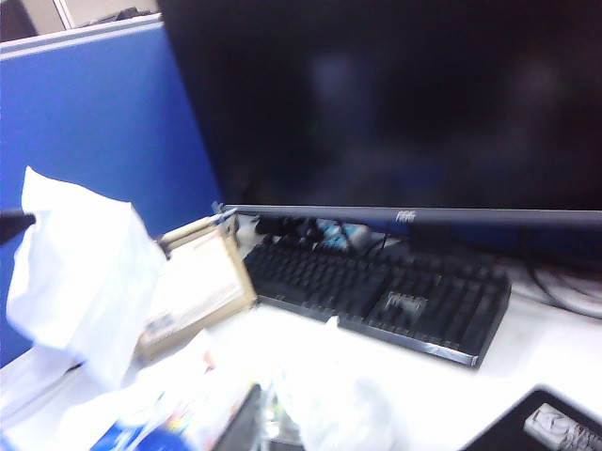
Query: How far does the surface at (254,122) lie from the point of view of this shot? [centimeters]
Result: 59.5 centimeters
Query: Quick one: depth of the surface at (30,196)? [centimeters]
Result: 34.2 centimeters
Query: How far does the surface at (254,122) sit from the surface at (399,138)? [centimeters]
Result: 20.5 centimeters
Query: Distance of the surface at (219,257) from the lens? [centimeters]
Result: 66.2 centimeters
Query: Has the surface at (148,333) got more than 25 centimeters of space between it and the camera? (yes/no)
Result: yes
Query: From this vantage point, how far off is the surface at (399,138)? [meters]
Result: 0.509 meters
